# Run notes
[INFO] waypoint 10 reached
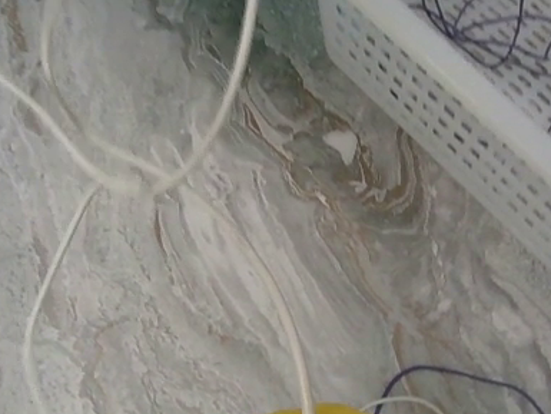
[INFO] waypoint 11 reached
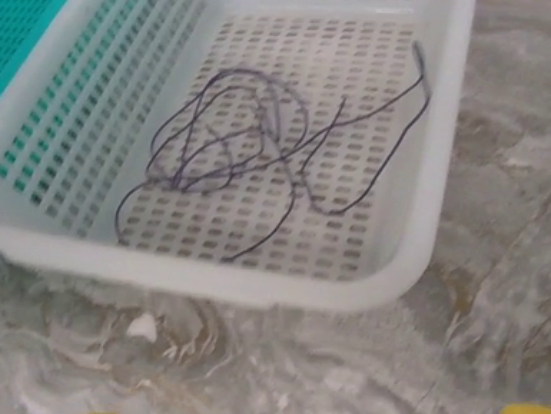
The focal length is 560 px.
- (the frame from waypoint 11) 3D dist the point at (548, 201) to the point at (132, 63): 312 mm
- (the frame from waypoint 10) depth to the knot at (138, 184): 293 mm
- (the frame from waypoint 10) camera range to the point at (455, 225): 304 mm
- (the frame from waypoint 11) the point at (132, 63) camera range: 430 mm
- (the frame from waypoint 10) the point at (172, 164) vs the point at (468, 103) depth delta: 93 mm
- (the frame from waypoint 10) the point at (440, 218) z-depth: 304 mm
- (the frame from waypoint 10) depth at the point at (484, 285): 290 mm
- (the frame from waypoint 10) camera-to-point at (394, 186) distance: 309 mm
